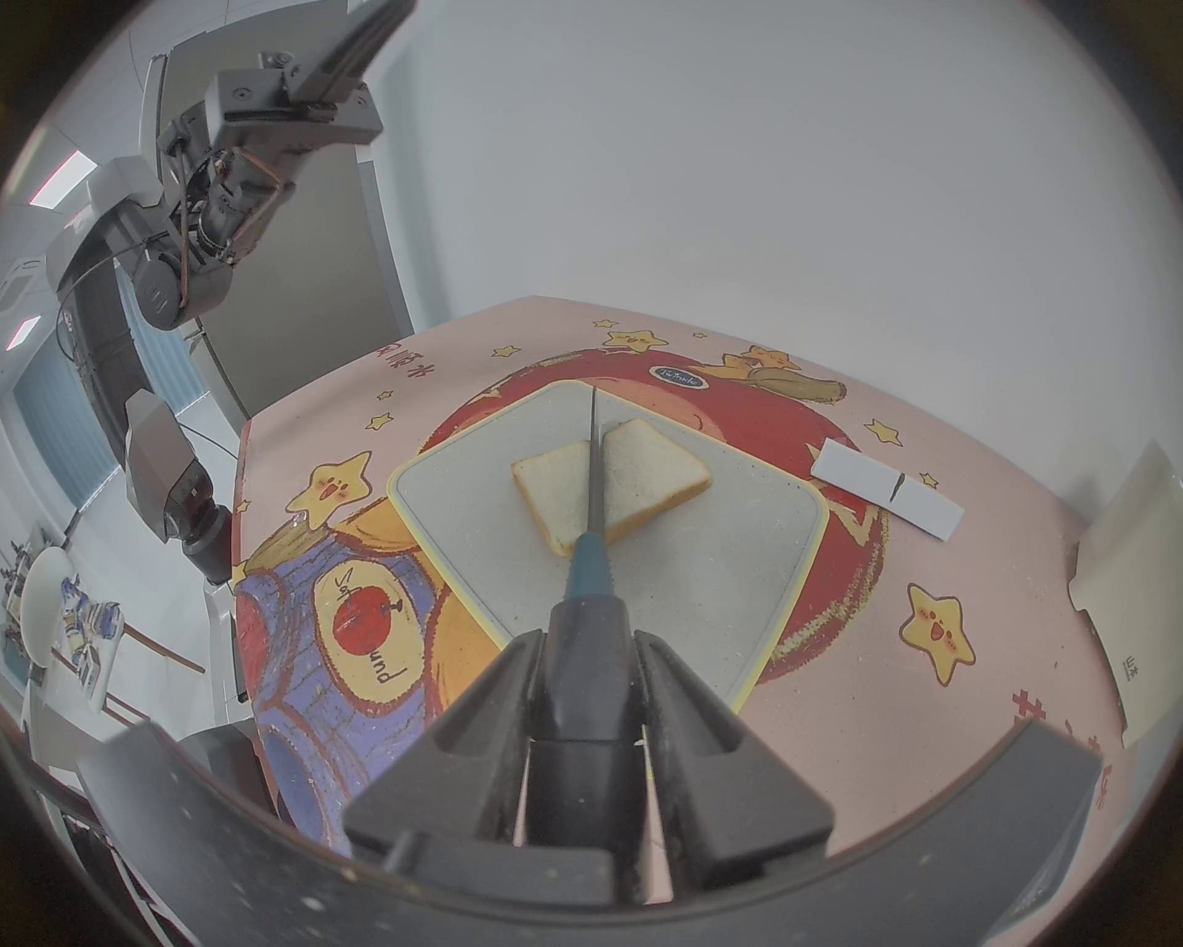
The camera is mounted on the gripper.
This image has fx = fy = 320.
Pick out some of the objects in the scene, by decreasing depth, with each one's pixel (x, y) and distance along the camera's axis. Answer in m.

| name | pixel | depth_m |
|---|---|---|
| white bread slice | [648, 474] | 0.193 |
| white rectangular block | [851, 470] | 0.181 |
| gray cutting board | [719, 575] | 0.152 |

